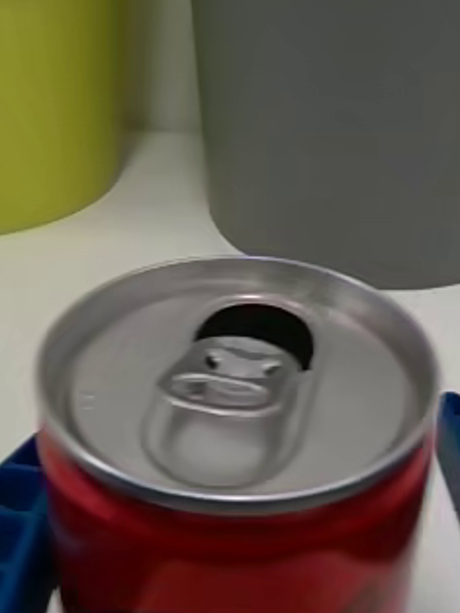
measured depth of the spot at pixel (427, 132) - 11.3 inches
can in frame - true
